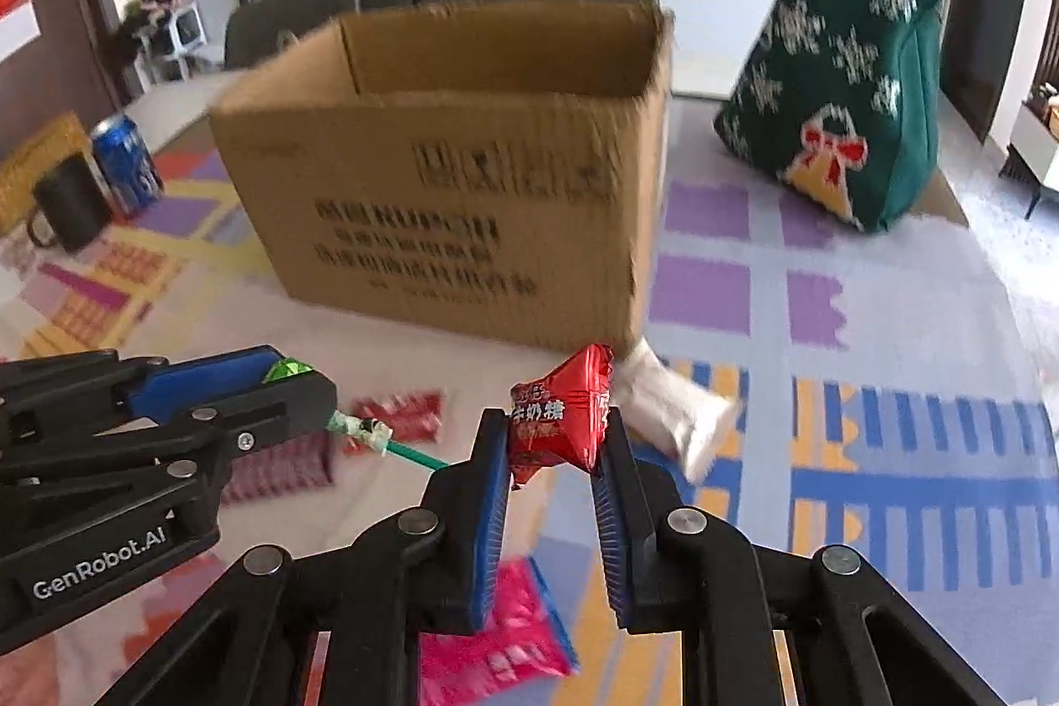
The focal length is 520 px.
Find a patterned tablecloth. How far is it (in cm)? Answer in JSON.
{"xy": [836, 378], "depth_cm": 25.6}
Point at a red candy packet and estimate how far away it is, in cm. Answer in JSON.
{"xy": [564, 416], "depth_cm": 10.6}
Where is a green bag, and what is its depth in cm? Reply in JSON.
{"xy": [844, 102], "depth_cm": 29.4}
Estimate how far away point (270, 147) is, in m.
0.225
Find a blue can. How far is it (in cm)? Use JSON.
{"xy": [129, 165], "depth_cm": 41.5}
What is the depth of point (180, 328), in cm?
31.8
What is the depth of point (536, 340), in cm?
28.0
